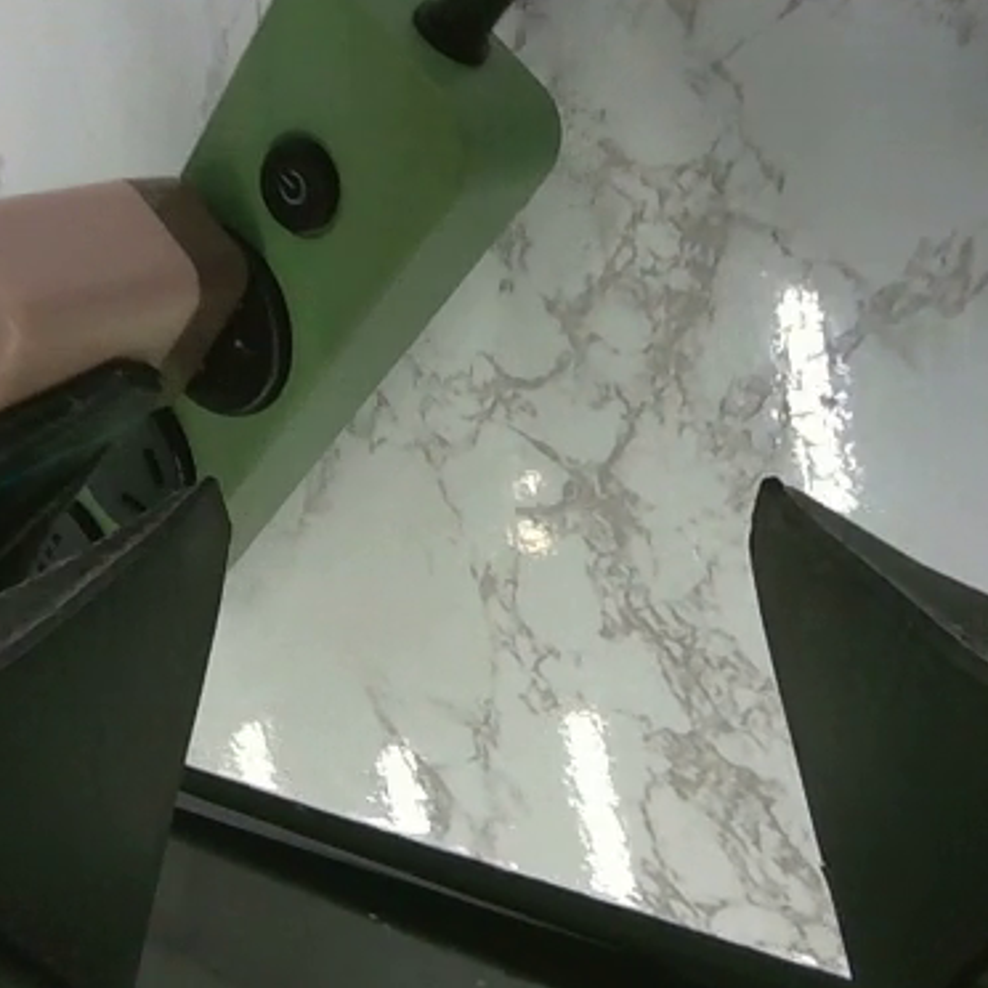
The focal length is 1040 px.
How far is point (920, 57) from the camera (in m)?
0.168
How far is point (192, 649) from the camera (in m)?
0.133
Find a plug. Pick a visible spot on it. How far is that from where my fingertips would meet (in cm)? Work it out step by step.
Where the fingertips would meet: at (486, 511), depth ≈ 14.9 cm
Plug: at (57, 296), depth ≈ 14.8 cm
Ahead = object depth - fingertip depth = 14.8 - 14.9 = -0.1 cm
Right of the fingertips ≈ -6.1 cm
Down from the fingertips ≈ -3.1 cm
Distance = sqrt(ahead^2 + right^2 + down^2) = sqrt((-0.1)^2 + (-6.1)^2 + (-3.1)^2) = 6.8 cm
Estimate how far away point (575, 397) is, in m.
0.229
